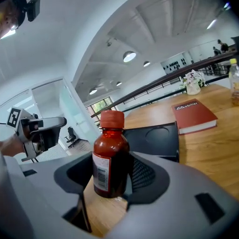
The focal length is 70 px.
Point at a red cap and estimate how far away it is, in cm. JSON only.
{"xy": [112, 118], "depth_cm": 8.4}
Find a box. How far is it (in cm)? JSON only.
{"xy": [154, 139], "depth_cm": 20.7}
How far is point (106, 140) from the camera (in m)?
0.082
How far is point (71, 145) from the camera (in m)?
3.942
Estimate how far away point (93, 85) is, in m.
5.052
